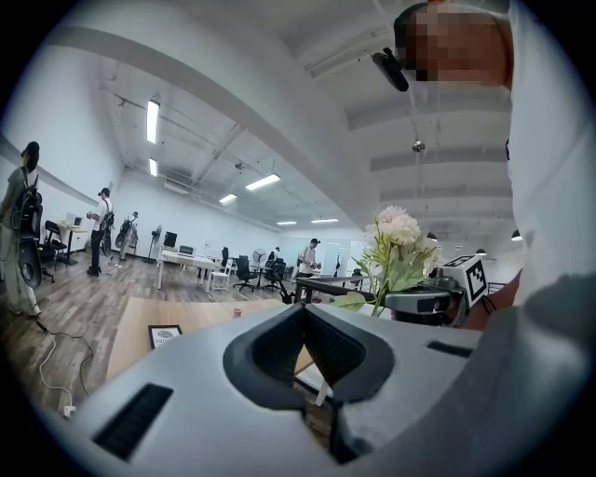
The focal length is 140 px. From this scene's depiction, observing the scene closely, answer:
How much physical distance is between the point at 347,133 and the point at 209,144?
312.6 centimetres

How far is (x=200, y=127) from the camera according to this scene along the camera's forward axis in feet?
6.844

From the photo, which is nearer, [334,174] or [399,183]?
[334,174]

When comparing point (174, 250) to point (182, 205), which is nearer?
point (174, 250)

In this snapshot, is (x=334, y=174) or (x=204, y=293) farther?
(x=204, y=293)

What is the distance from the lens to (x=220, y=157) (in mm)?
3188

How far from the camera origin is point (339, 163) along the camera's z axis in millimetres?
1816

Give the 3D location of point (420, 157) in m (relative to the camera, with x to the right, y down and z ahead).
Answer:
(2.696, -1.775, 2.318)

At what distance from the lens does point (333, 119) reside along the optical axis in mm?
1651

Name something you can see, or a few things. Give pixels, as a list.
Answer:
- bouquet (395, 246)

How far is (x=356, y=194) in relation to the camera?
241.2 centimetres

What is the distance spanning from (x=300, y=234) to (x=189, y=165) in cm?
483.1

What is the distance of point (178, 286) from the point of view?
8.415 feet

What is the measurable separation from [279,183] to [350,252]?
3822 millimetres

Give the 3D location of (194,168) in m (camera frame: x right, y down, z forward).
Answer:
(-3.422, -2.239, 3.659)

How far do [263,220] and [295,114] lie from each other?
535.6cm

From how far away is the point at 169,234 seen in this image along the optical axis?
11.996ft

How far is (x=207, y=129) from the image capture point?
2161mm
